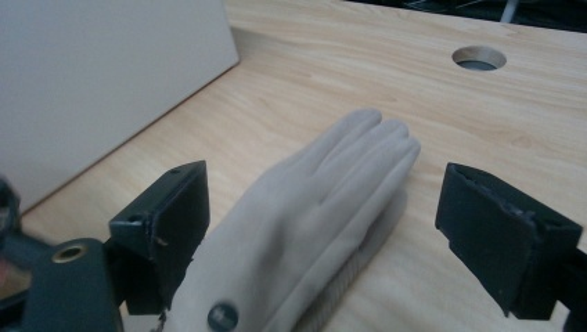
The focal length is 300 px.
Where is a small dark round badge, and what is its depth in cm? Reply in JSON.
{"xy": [223, 314], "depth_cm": 14.4}
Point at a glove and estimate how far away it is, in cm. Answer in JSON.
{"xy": [284, 253], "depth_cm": 17.0}
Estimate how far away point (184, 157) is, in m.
0.273
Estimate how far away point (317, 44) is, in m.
0.374
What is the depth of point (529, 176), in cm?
21.0
